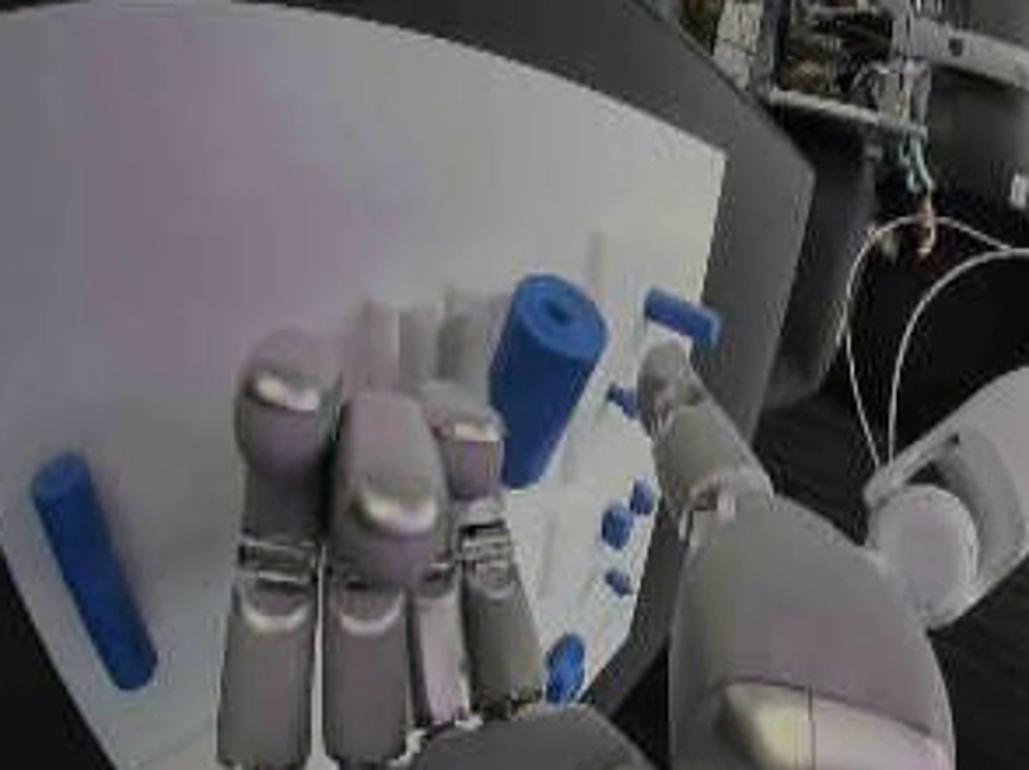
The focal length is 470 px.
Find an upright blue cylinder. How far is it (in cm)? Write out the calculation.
Location: (544, 372)
Opposite edges: (495, 363), (580, 404)
Size in pixels = √((580 - 495)² + (404 - 363)²) = 94 px
Physical size ≈ 3.2 cm
Depth = focal length × physical size / size in pixels = 470 × 3.2 / 94 = 16.0 cm
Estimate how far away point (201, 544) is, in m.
0.11
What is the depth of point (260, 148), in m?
0.10
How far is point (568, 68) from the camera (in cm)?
16.8
